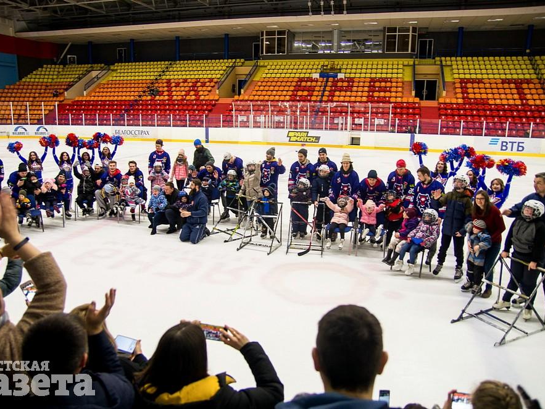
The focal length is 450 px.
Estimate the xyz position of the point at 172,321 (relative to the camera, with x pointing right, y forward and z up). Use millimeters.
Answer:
(-1118, 4977, -1307)

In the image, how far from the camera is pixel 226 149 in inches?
841

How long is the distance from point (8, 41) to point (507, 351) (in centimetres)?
4047

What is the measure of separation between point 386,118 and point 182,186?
48.7 ft

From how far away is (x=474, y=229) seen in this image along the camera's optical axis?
5.78 meters

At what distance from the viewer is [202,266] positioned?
6.82 metres

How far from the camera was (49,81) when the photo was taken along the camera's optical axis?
35.5 m

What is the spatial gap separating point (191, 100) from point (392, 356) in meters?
29.1

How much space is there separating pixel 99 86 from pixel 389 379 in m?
36.9

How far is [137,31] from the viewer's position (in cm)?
3363

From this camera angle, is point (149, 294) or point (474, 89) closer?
point (149, 294)

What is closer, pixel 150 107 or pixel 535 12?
pixel 535 12

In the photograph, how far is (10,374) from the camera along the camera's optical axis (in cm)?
174

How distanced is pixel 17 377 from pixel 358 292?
15.7 ft

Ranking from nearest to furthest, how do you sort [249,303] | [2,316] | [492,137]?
[2,316] < [249,303] < [492,137]

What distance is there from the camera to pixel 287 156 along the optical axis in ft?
63.4

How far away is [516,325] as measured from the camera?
204 inches

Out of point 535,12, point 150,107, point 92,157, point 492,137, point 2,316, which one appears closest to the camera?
point 2,316

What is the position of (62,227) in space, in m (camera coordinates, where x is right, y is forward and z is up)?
(-4.22, 8.90, -0.47)

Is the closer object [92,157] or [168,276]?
[168,276]

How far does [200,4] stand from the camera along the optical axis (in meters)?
32.0

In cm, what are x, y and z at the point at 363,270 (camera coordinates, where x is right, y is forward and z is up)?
(138, 687, -101)

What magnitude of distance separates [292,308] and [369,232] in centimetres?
344
